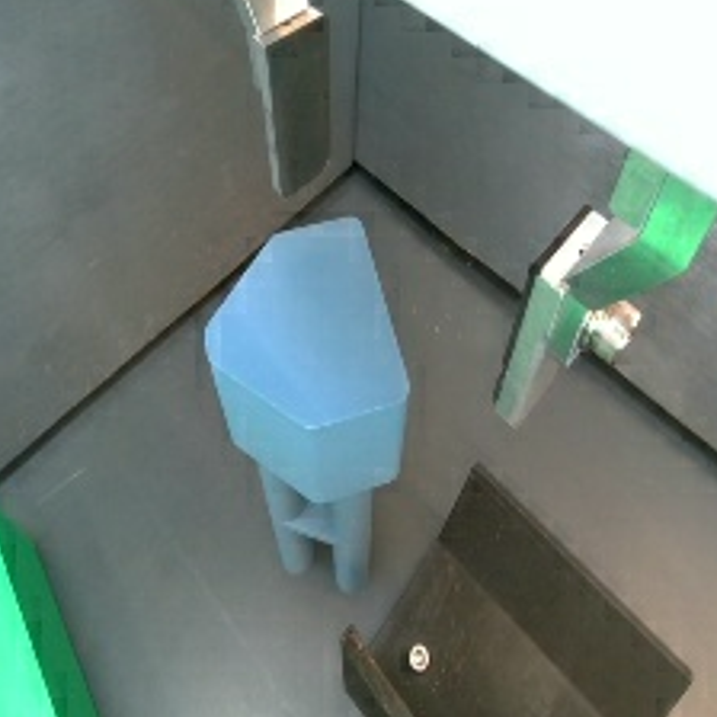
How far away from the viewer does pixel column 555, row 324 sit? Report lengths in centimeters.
11.6 cm
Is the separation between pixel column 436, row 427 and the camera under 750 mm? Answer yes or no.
yes
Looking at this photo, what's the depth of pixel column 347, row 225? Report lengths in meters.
0.184 m
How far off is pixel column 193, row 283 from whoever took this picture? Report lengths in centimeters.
35.5 cm
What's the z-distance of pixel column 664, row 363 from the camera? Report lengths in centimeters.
31.3 cm
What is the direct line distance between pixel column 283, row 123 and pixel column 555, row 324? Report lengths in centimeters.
9.5 cm
